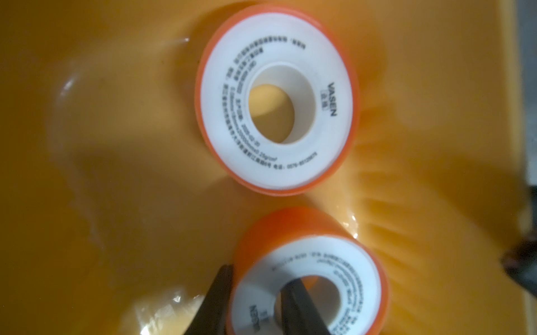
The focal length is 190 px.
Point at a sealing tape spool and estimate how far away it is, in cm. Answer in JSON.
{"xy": [271, 45], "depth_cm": 7.4}
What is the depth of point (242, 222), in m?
0.101
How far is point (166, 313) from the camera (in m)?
0.096
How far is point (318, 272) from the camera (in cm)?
7.2
